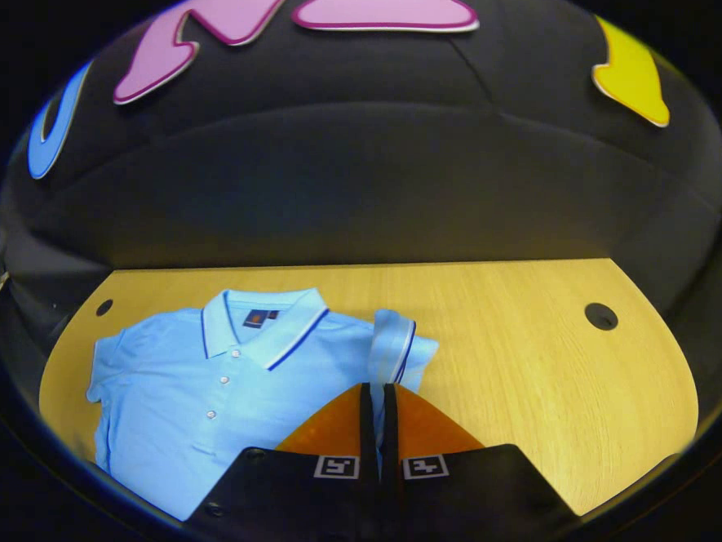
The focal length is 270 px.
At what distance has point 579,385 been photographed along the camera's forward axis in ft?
0.55

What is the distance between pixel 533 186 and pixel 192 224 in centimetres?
42.8

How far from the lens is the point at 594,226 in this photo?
263 mm

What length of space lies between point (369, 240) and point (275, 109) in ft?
0.67

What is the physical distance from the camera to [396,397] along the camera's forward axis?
4.58 inches

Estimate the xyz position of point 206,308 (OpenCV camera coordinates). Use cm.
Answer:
(-21.0, 5.8, 30.7)

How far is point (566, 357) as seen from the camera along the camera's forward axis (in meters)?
0.20

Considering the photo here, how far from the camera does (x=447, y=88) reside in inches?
6.37

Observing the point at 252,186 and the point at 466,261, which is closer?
the point at 252,186

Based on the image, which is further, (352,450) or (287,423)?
(287,423)

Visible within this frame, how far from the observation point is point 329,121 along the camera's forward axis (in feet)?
0.64

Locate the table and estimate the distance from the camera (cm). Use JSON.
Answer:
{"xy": [546, 353], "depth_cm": 21.2}

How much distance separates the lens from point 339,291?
0.33 m

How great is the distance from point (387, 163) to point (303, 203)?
10.4cm

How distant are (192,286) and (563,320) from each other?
1.712 feet

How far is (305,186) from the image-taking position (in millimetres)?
254

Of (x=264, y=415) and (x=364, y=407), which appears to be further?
(x=264, y=415)

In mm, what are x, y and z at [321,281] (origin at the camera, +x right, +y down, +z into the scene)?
(-54, 16, 355)
